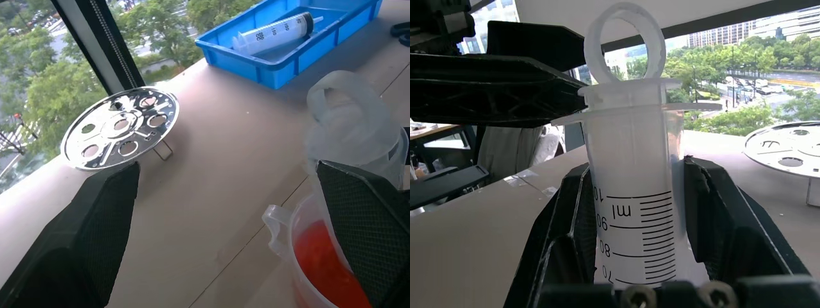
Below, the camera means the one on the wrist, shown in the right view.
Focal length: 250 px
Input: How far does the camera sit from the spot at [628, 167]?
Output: around 3.1 inches
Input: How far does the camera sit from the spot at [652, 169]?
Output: around 3.2 inches
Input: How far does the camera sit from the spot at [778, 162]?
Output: around 12.1 inches
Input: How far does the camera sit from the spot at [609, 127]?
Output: around 3.1 inches
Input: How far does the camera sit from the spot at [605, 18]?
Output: around 3.0 inches
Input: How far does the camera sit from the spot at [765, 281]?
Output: around 2.1 inches
